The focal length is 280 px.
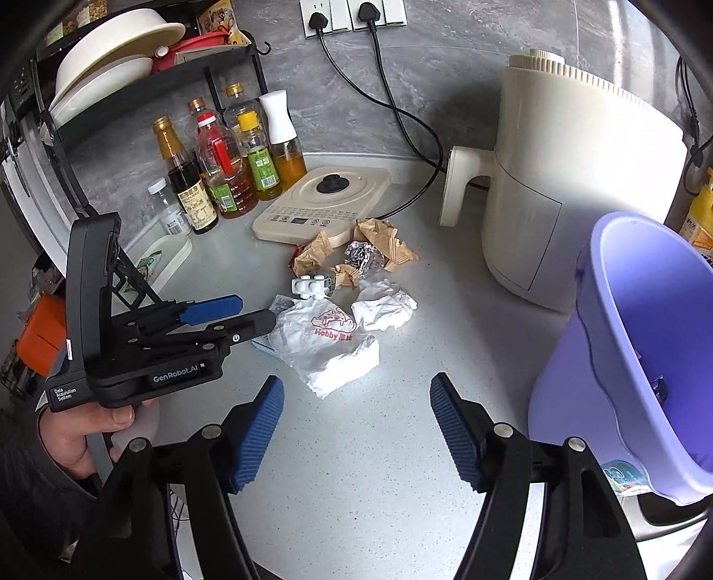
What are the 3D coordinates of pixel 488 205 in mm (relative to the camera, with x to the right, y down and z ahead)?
(154, -117, 277)

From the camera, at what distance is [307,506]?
7.05 inches

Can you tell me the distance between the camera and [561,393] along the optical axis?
131 millimetres

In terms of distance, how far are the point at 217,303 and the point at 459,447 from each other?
0.219 m

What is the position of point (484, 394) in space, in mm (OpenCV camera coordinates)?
(116, 80, 220)

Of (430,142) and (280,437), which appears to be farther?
(430,142)

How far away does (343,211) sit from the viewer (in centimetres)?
37.7

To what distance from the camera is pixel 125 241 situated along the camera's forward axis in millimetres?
391

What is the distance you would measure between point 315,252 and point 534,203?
0.241 m

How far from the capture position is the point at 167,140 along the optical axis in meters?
0.317

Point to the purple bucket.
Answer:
[624, 357]

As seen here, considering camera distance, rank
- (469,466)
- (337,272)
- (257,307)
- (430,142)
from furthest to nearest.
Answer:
(430,142), (257,307), (337,272), (469,466)

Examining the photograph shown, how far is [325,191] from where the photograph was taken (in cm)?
42.2

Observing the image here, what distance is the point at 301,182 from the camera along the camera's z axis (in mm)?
462

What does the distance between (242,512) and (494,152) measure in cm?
44.0

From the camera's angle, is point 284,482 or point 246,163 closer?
point 284,482

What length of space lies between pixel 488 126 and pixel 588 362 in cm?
39.5

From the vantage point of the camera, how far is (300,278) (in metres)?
0.280
